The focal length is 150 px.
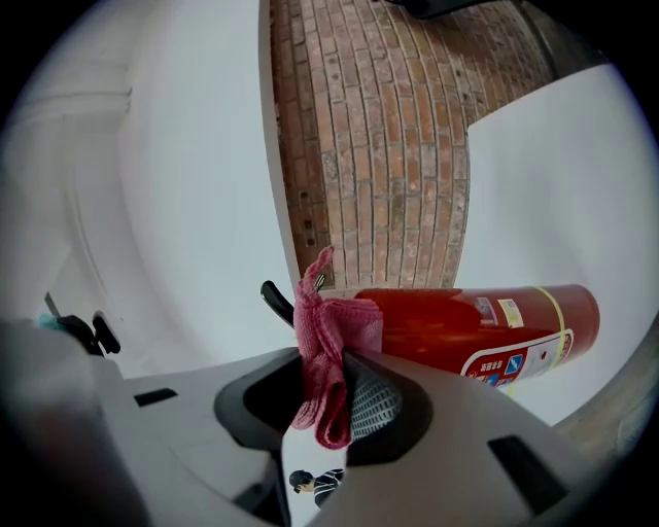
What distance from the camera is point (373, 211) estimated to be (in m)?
0.542

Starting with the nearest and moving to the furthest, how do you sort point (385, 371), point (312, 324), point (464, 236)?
1. point (385, 371)
2. point (312, 324)
3. point (464, 236)

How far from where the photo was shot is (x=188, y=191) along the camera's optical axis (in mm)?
531

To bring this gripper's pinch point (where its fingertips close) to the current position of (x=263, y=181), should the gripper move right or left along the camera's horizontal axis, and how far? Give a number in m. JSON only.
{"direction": "left", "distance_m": 0.198}

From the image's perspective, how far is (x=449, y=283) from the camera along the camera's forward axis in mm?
574

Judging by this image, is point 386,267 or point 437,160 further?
point 386,267

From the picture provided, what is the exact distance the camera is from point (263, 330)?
0.809 m

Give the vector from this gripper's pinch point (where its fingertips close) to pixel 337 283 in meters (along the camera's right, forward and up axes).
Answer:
(0.062, 0.618, -0.001)

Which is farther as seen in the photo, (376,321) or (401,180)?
(401,180)

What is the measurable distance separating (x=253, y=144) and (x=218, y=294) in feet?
2.491

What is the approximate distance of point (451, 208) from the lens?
452mm

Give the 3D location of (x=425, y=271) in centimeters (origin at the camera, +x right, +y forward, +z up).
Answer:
(41.8, 58.4, 0.3)

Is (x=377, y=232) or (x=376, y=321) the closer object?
(x=376, y=321)

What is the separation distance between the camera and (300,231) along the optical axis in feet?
2.136

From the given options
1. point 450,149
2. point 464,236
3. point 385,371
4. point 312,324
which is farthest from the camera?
point 464,236

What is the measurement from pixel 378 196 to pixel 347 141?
0.225m

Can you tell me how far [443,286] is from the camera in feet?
1.933

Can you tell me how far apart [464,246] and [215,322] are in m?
1.472

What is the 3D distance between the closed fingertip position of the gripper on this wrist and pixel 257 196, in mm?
533

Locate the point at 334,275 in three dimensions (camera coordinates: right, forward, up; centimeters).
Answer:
(3.9, 70.9, -1.5)

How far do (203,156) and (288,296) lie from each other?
2.265 feet

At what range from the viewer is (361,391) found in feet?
0.235

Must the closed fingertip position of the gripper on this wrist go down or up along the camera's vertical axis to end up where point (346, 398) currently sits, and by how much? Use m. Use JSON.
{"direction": "down", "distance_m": 0.029}

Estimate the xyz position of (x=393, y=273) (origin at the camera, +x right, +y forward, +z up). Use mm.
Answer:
(290, 628, -5)

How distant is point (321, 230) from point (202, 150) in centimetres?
60.8

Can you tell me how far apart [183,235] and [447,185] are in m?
1.216

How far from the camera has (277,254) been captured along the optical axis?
562 mm
